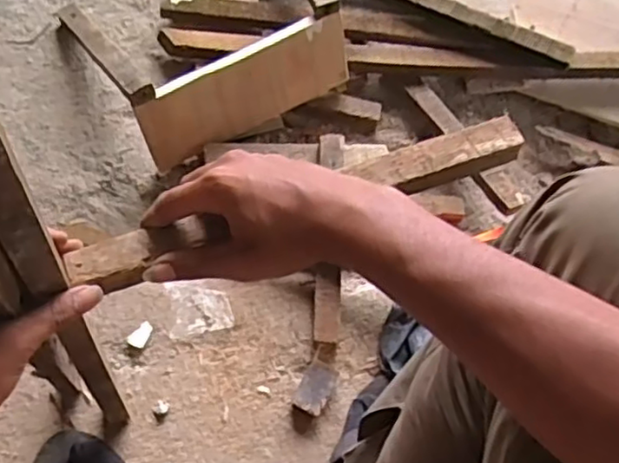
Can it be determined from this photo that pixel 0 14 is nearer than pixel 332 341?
No

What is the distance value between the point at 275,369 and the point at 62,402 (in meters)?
0.242

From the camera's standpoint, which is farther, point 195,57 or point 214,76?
point 195,57

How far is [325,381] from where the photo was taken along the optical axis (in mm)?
745

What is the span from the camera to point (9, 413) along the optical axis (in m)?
0.699

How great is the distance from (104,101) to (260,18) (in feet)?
0.814

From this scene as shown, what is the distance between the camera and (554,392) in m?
0.335

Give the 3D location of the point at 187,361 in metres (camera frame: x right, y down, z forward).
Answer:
(-0.141, 0.150, 0.753)

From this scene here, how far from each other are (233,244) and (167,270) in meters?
0.048

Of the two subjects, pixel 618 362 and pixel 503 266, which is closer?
pixel 618 362

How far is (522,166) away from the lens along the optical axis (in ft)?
3.115

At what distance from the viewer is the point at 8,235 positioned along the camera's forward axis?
327mm

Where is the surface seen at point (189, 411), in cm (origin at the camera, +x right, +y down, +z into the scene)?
(-13.4, 20.2, 73.0)

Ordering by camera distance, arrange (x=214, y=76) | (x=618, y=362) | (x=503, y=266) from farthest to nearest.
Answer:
(x=214, y=76)
(x=503, y=266)
(x=618, y=362)

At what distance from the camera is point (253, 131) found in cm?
89.0

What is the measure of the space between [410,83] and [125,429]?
1.969 ft

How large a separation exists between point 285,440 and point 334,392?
0.079 m

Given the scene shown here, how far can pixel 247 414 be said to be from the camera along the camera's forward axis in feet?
2.414

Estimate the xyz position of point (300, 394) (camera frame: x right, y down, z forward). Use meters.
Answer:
(-0.010, 0.181, 0.740)

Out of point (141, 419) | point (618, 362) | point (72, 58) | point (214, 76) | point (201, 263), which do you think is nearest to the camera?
point (618, 362)

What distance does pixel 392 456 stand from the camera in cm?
51.9

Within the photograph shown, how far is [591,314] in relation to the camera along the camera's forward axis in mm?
339

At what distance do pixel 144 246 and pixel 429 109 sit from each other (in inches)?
23.10
